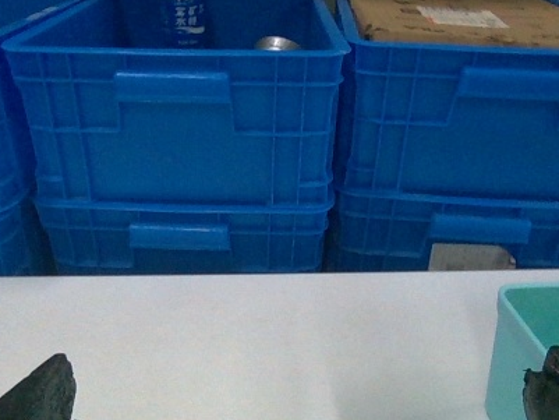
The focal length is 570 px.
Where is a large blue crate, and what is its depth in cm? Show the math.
Position in the image: (140, 122)
Opposite edges: (22, 93), (335, 97)
Span in the image = sqrt((335 - 22)^2 + (97 - 93)^2) = 313 px
Actual span ≈ 29.0 cm
Distance from the camera = focal length * actual span / span in the image = 570 * 29.0 / 313 = 52.8 cm
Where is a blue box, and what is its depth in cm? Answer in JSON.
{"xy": [474, 122], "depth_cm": 56.4}
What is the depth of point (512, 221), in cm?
60.3
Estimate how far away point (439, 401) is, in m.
0.426
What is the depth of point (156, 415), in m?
0.413
